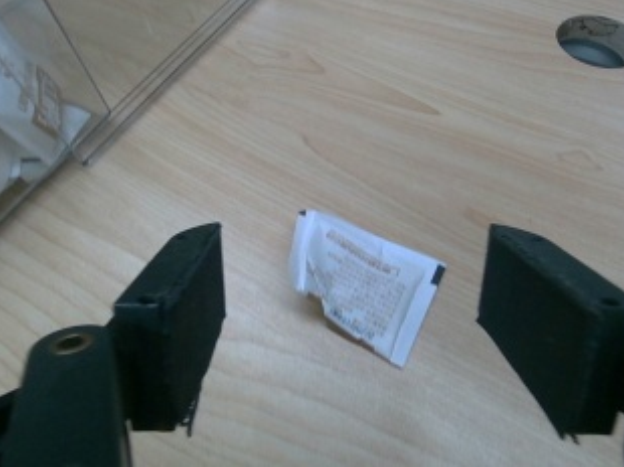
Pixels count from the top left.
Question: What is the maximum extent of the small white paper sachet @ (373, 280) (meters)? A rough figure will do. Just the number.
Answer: 0.06

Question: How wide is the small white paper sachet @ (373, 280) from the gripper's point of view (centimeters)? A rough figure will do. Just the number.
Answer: 4

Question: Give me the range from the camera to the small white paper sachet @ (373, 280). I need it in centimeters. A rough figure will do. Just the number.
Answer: 18

